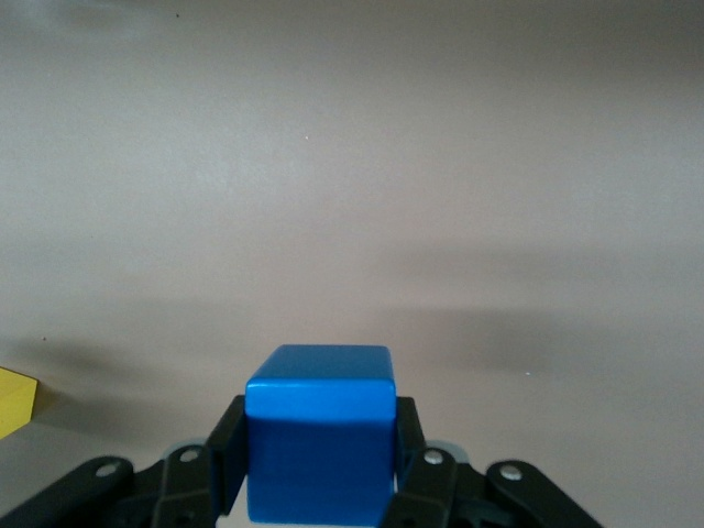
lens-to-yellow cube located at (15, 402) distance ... 41 cm
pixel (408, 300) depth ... 39 cm
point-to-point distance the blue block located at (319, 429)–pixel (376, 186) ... 27 cm
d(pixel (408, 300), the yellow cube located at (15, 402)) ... 39 cm
